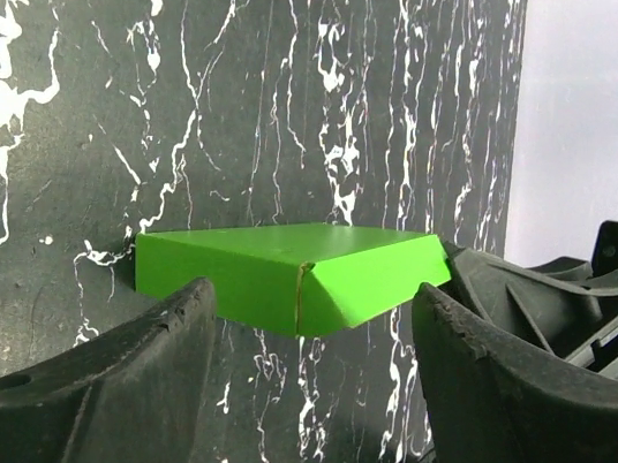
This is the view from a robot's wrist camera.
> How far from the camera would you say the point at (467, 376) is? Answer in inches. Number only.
3.3
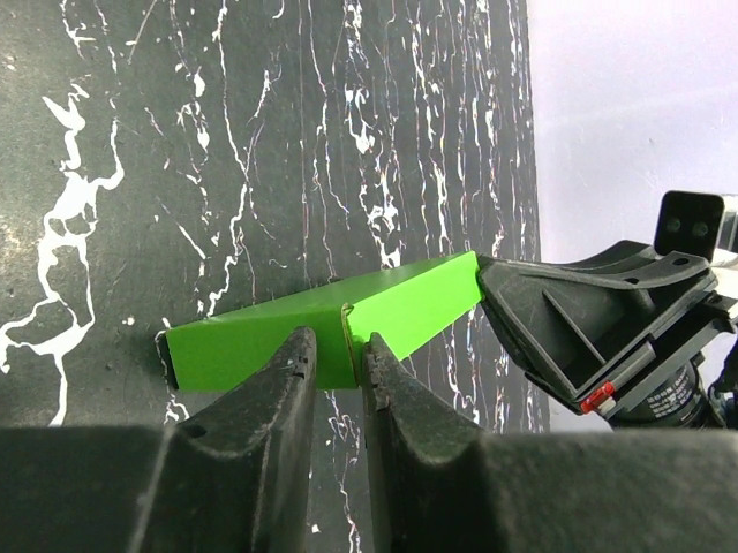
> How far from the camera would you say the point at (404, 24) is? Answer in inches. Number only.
15.2
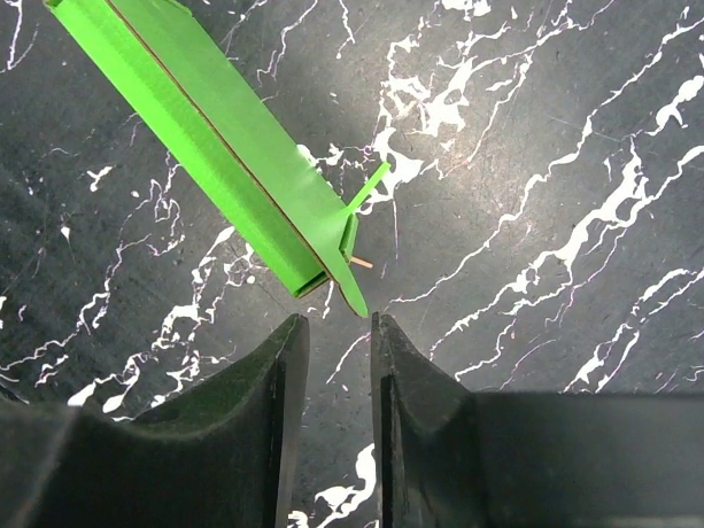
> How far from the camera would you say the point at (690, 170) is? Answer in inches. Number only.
9.7
